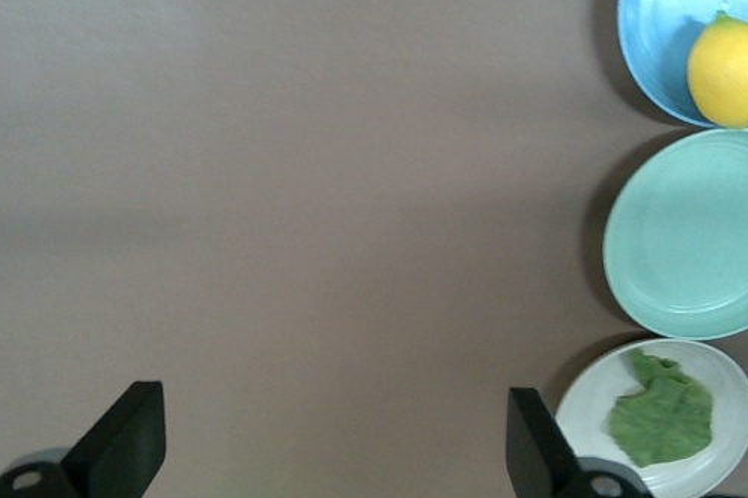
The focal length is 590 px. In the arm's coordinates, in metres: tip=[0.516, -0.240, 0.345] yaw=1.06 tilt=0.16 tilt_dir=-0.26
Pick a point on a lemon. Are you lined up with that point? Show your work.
Lemon: pixel (736, 72)
Spot straight below the gripper: (344, 170)
Gap right in the picture ≈ 0.293 m
Gap up in the picture ≈ 0.079 m
Picture right, in the arm's axes = (cos(yaw), sin(yaw)) = (cos(1.06), sin(1.06)) = (0.489, 0.872)
Picture up, in the arm's axes = (-sin(yaw), cos(yaw)) = (-0.872, 0.489)
Move = gap right × picture right + gap up × picture up = 0.293 × (0.489, 0.872) + 0.079 × (-0.872, 0.489) = (0.074, 0.294) m
Target = tip + move = (0.516, -0.240) + (0.074, 0.294) = (0.590, 0.054) m
Distance to move = √(0.074² + 0.294²) = 0.303 m
Lined up (within 0.02 m)? 0.303 ≥ 0.02, so no
